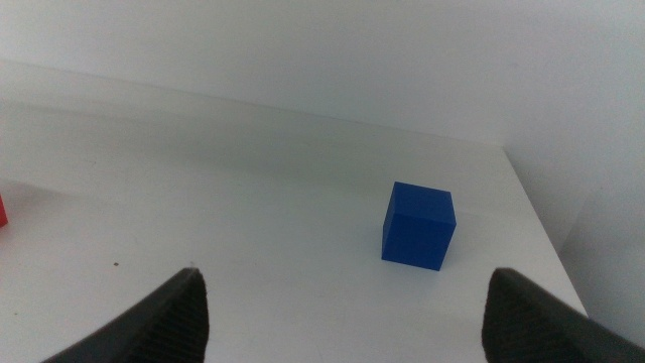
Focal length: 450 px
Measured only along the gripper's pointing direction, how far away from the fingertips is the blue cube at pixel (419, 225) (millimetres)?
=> 226 mm ahead.
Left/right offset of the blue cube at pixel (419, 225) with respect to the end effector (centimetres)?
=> 7.1 cm right, roughly.
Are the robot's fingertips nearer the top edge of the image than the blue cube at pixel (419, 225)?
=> No.
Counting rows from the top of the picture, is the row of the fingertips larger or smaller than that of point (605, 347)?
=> The row number is smaller for the fingertips.
